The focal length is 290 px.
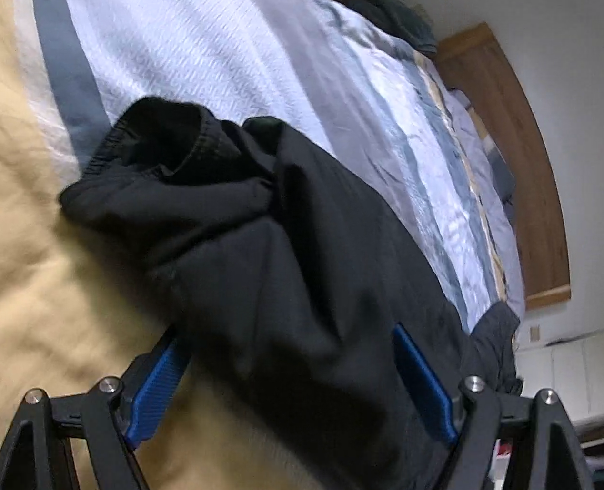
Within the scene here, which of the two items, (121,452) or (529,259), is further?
(529,259)

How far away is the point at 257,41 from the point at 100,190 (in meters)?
0.200

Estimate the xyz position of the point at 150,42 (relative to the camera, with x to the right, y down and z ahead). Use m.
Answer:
(-0.092, -0.125, 0.130)

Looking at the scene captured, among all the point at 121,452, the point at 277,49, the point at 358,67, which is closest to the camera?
the point at 121,452

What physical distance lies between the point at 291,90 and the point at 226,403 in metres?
0.233

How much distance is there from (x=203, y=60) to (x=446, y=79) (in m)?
1.681

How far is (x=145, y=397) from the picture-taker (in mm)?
66

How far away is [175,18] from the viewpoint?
0.480ft

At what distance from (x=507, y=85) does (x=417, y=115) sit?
4.034 ft

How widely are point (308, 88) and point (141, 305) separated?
231 mm

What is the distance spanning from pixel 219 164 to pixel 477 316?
692mm

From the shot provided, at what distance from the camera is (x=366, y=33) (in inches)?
19.33

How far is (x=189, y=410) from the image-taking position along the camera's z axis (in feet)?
0.371

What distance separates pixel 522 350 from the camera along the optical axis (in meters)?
1.856

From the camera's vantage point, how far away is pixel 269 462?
0.133 meters

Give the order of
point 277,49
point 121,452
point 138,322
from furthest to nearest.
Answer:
point 277,49 > point 138,322 > point 121,452

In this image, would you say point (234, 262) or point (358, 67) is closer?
point (234, 262)

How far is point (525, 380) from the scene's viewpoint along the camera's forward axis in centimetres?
159.1

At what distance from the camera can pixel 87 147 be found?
0.100m

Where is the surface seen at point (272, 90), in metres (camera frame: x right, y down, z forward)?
(-0.022, -0.120, 0.205)

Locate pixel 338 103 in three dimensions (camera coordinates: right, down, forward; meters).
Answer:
(0.039, -0.149, 0.283)

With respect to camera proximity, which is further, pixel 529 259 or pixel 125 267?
pixel 529 259

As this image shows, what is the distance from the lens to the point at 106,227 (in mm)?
88
